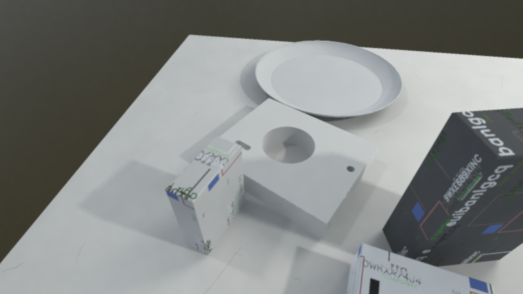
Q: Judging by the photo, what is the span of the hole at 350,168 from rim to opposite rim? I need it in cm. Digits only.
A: 0.7
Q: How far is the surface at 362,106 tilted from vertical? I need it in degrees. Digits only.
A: 88
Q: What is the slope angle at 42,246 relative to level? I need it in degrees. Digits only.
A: 0
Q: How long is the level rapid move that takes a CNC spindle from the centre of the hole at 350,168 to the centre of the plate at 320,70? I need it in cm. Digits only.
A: 17.7
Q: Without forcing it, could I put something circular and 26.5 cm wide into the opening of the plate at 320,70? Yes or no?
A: No
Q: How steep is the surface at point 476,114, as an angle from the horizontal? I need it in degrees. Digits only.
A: 0
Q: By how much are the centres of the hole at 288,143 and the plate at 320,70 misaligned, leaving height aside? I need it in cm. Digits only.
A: 15.8
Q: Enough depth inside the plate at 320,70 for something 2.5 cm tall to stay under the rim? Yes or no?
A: No
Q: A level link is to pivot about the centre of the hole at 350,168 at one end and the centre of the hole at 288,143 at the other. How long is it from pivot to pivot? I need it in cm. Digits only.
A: 6.2
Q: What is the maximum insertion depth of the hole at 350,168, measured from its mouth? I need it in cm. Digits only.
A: 0.6
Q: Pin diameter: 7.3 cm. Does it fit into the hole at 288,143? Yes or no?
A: No
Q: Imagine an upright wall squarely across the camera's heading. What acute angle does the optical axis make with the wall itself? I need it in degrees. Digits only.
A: 46
